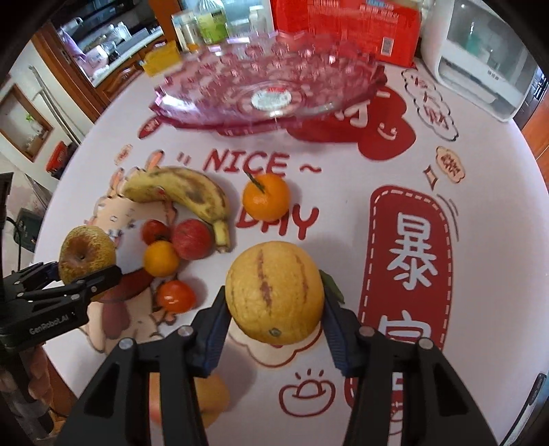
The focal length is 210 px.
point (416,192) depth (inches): 7
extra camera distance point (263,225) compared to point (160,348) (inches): 4
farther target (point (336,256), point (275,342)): point (336,256)
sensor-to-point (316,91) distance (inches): 9
